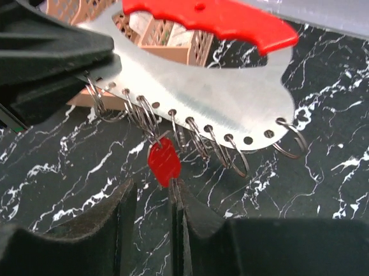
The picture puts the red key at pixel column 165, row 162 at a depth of sixteen centimetres.
